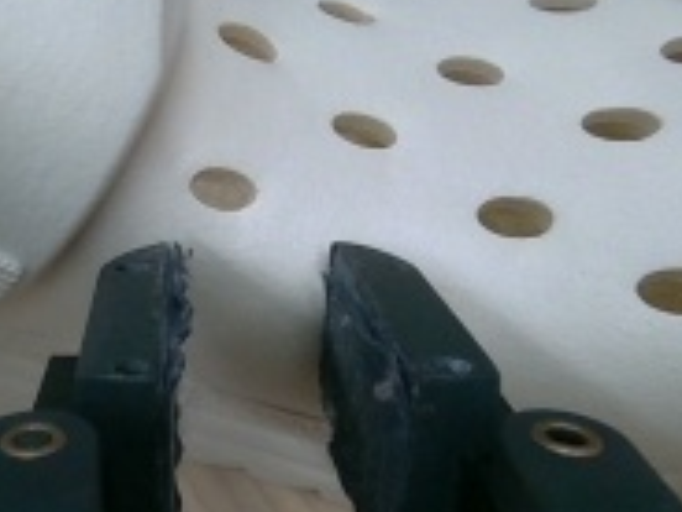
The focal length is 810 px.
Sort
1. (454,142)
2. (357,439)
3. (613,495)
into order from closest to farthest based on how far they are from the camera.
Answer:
(613,495) < (357,439) < (454,142)

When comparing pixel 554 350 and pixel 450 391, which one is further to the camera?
pixel 554 350

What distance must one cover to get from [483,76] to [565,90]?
13 millimetres

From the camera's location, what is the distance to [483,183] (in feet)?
0.342

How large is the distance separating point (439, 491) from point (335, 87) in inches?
2.39

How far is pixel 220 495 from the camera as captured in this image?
163mm

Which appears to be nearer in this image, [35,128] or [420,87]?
[35,128]

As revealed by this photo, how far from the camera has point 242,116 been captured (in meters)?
0.109

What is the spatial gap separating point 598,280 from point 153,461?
2.19 inches

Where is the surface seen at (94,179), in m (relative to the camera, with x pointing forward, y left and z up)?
(0.091, 0.029, 0.009)

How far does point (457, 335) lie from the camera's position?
0.079 metres

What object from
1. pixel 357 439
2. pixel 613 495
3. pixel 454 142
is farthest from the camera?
pixel 454 142

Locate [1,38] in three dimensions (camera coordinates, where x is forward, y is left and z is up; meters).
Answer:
(0.083, 0.037, 0.024)

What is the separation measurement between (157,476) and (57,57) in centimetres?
4.8

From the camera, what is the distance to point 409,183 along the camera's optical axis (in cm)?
10.4

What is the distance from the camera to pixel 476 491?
76 millimetres

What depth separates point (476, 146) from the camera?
0.351 feet

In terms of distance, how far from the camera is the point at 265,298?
0.099 m

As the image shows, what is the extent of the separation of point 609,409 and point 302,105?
0.177 feet

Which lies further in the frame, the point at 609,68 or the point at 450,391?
the point at 609,68

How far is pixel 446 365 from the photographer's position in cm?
7.4

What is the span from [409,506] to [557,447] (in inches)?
0.55

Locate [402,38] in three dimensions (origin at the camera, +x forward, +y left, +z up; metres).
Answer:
(0.124, -0.009, 0.032)
